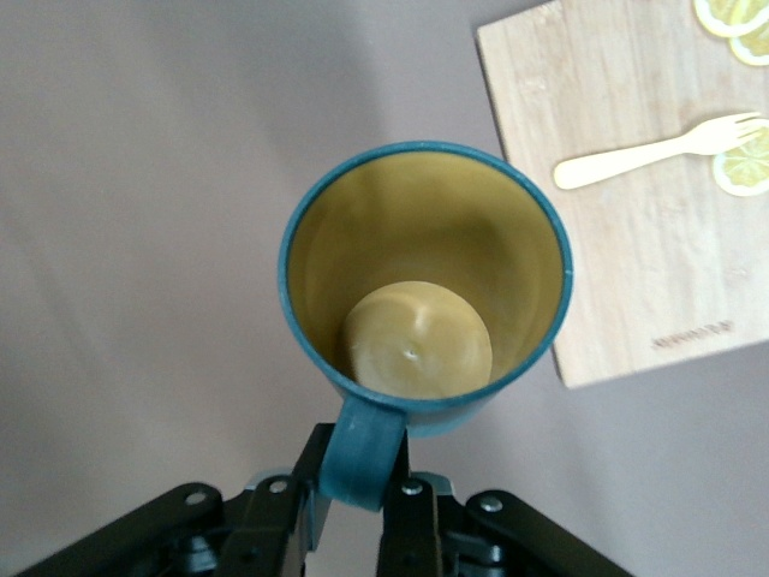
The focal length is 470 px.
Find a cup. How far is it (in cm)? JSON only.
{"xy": [425, 259], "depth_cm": 19.4}
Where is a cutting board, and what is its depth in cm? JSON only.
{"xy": [596, 75], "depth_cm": 36.4}
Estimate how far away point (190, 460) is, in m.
0.52
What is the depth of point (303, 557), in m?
0.12
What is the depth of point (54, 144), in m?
0.42
